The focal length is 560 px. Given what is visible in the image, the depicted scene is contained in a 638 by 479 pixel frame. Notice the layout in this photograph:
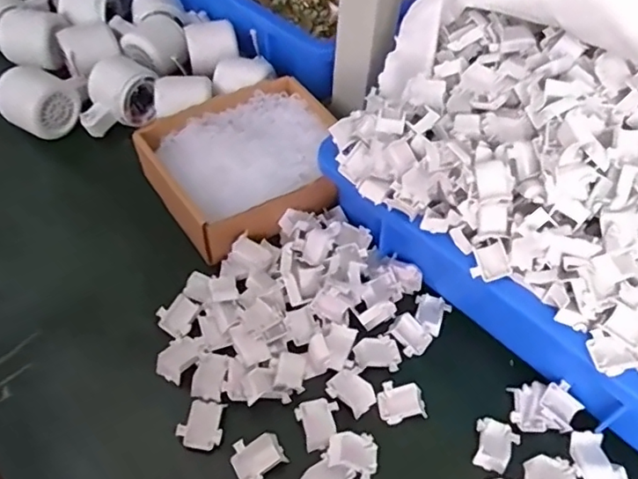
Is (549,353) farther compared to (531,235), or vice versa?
(549,353)

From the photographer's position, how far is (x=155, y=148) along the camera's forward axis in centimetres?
50.6

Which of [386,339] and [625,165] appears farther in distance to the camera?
[386,339]

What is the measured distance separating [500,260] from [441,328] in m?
0.09

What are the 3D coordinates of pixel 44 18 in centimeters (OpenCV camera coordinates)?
(-28.1, -22.6, 59.2)

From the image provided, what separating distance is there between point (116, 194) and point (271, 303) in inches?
7.96

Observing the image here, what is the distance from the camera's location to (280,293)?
43.1 cm

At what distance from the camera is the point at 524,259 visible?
1.200 ft

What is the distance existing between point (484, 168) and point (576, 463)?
209mm

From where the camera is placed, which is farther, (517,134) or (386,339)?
(386,339)

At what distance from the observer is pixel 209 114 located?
52.0cm

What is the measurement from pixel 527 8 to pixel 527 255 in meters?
0.16

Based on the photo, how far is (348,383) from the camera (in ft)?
1.33

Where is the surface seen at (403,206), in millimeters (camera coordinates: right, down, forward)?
(61, -24, 401)

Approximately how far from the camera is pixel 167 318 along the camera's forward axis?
1.408 ft

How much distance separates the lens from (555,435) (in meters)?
0.39

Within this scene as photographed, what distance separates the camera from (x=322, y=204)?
1.641ft

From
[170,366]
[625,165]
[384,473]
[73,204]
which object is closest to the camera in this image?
[625,165]

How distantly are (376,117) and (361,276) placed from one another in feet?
0.41

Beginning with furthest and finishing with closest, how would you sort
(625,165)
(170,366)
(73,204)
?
(73,204) > (170,366) > (625,165)

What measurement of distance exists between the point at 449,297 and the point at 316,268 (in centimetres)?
11.2

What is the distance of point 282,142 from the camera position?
1.655 ft

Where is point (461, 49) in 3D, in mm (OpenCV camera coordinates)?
(112, -149, 433)
